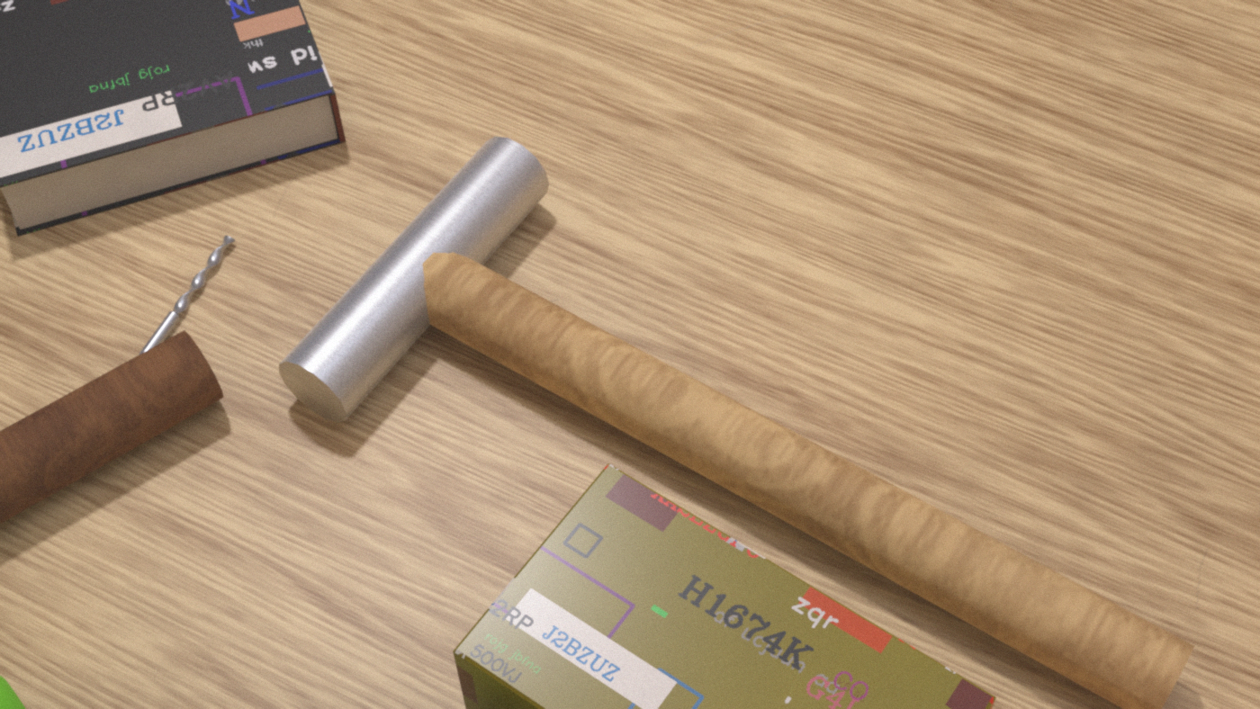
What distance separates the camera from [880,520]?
503 millimetres

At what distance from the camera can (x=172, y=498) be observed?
539 mm

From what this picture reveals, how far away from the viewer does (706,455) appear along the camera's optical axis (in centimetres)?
52.3

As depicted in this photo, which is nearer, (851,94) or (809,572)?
(809,572)

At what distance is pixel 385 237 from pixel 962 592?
0.232 m

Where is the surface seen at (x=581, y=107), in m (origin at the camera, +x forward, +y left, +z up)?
(0.629, 0.017, 0.089)

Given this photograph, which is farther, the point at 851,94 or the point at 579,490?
the point at 851,94

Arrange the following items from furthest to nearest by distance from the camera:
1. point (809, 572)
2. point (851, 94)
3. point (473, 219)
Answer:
point (851, 94) → point (473, 219) → point (809, 572)

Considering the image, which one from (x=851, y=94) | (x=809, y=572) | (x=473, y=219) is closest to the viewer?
(x=809, y=572)

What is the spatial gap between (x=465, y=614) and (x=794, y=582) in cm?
12.1

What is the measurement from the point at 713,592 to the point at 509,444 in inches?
5.17

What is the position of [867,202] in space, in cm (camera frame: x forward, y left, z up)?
(60.2, -8.2, 5.2)

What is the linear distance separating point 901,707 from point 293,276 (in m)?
0.270

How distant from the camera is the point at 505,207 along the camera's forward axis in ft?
1.893

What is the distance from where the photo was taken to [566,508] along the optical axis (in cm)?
53.5

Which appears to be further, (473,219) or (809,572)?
(473,219)

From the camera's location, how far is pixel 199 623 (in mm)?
515

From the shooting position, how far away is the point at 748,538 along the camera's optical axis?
0.529m

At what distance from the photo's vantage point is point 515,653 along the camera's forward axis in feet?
1.399

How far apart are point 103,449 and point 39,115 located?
134 millimetres

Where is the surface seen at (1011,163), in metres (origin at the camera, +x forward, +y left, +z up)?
(0.612, -0.134, 0.067)

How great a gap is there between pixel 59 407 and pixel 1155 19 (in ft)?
1.356

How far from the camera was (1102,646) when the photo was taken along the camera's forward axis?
48.1cm
